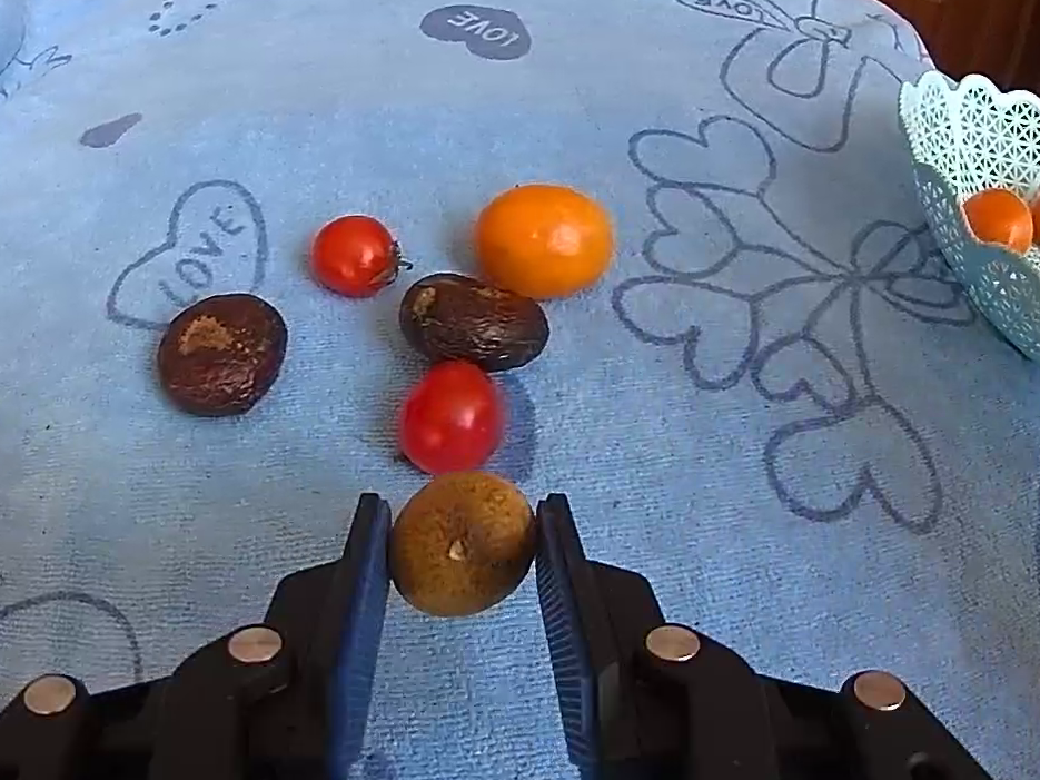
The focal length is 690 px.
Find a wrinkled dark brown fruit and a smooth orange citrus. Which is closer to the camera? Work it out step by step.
Wrinkled dark brown fruit: pixel (473, 321), depth ~ 17.9 cm
Smooth orange citrus: pixel (545, 239), depth ~ 20.5 cm
Depths: 17.9 < 20.5
Closer: wrinkled dark brown fruit
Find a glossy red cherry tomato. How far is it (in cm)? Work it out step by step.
Location: (453, 416)
Opposite edges: (414, 467), (490, 378)
Span in pixels = sqrt((490 - 414)**2 + (467 - 378)**2) = 117 px
Physical span ~ 2.9 cm
Depth = focal length * physical span / span in pixels = 690 * 2.9 / 117 = 17.1 cm
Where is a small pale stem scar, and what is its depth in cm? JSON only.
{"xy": [461, 541], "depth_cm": 10.9}
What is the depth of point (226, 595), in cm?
15.0
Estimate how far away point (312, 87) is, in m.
0.316
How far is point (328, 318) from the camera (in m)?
0.215
